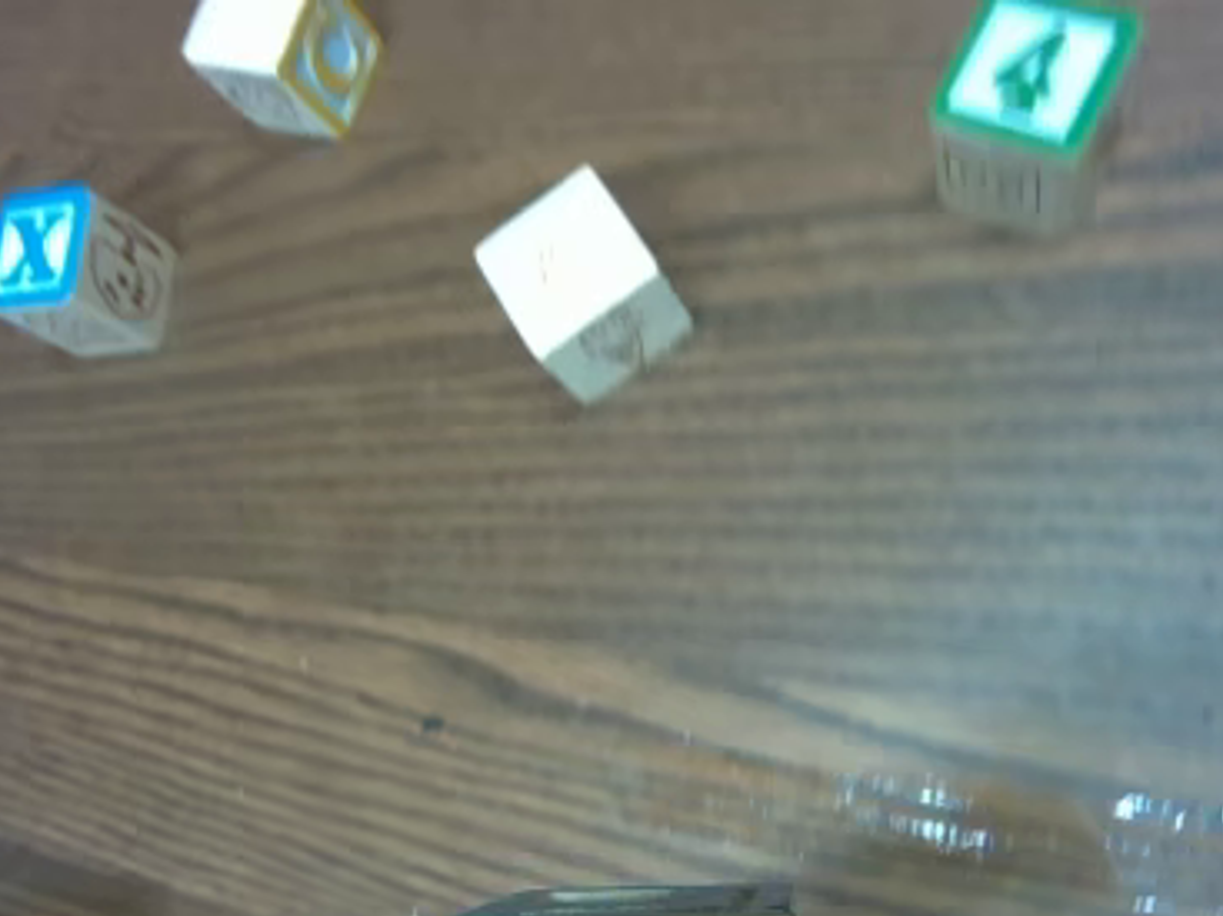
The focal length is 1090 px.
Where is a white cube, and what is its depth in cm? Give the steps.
Position in the image: (571, 268)
Opposite edges: (527, 208), (636, 371)
Size in pixels = sqrt((636 - 527)^2 + (371 - 208)^2) = 196 px
True size ≈ 4.0 cm
Distance from the camera = focal length * true size / size in pixels = 1090 * 4.0 / 196 = 22.2 cm
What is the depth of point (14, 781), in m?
0.27
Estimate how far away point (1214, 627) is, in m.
0.19
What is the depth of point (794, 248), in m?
0.23
